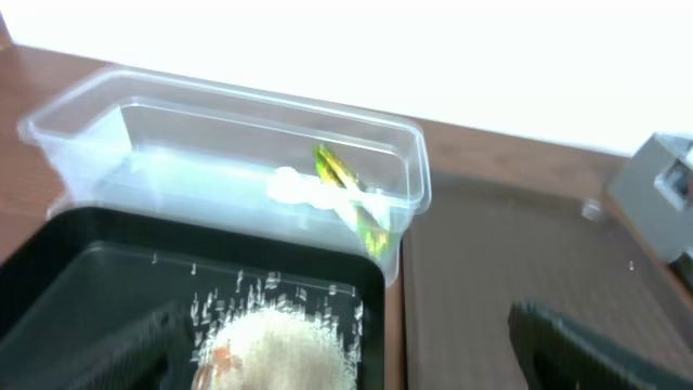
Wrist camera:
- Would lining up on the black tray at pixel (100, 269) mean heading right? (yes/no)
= No.
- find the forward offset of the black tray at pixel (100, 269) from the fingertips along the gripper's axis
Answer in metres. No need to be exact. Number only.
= 0.16
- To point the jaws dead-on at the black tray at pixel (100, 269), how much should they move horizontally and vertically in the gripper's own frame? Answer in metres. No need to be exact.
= 0.21 left, then 0.11 down
